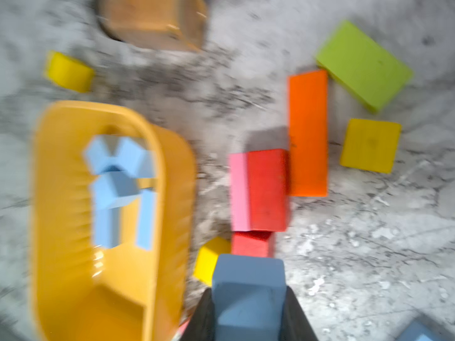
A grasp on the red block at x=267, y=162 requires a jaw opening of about 31 mm.
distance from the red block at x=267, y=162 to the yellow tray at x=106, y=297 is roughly 272 mm
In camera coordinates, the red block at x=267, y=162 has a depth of 163 mm.
